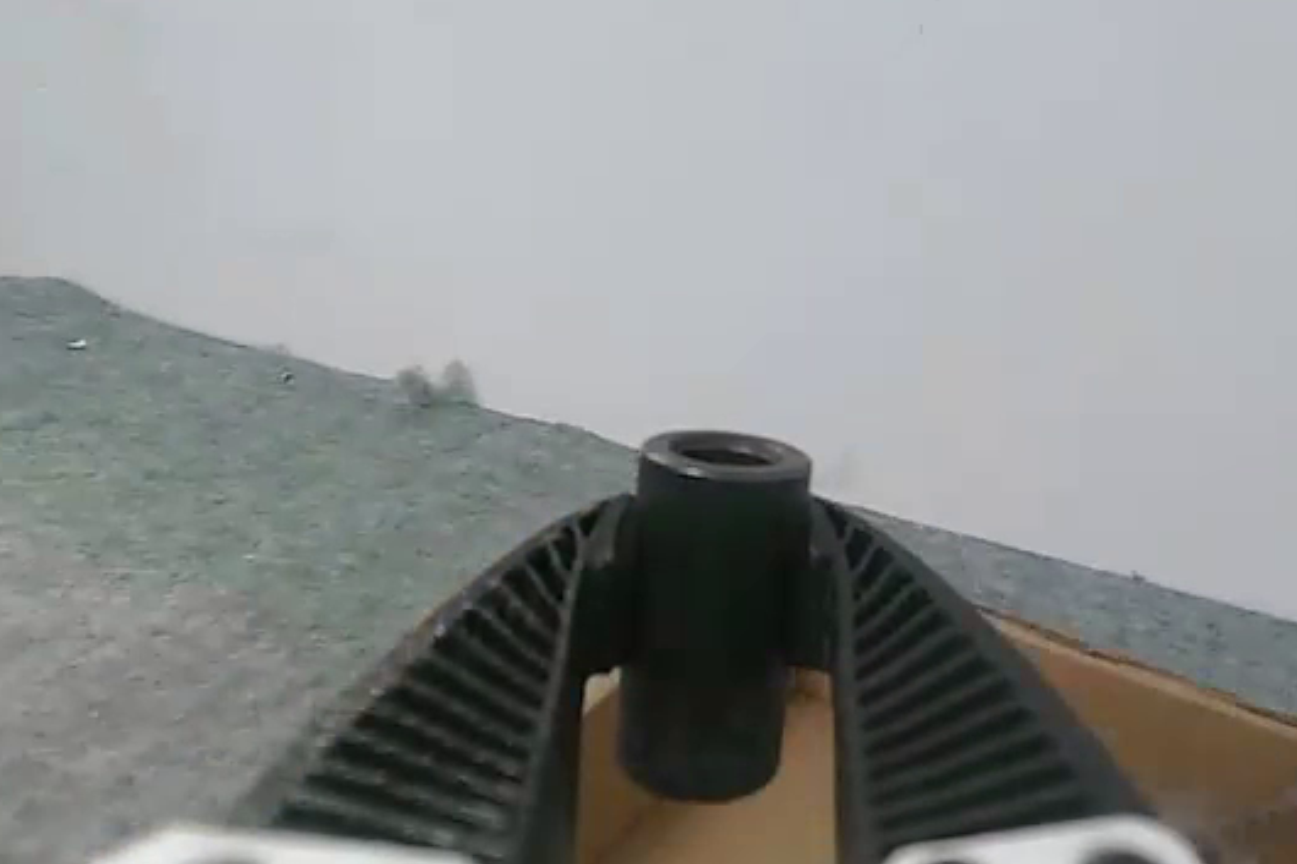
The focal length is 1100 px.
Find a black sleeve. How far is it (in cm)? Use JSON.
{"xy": [713, 603], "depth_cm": 11.5}
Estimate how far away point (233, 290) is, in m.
0.533
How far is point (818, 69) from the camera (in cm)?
38.7
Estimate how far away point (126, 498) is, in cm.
37.7
